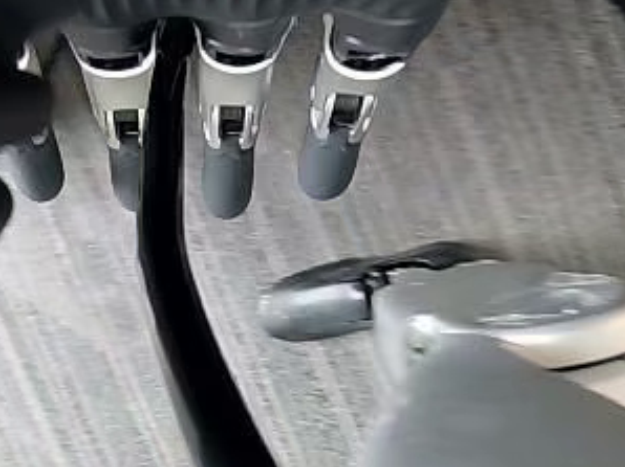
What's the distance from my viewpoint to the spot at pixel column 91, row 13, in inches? About 3.2 in.
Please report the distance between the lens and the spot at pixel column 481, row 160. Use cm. About 63.9 cm.
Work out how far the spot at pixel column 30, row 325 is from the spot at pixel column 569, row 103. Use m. About 0.534 m.
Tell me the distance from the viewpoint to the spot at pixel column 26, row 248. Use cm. About 61.6 cm.
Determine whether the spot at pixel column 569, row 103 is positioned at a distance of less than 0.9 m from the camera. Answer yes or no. Yes.
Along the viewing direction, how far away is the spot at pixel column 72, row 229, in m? About 0.610 m.
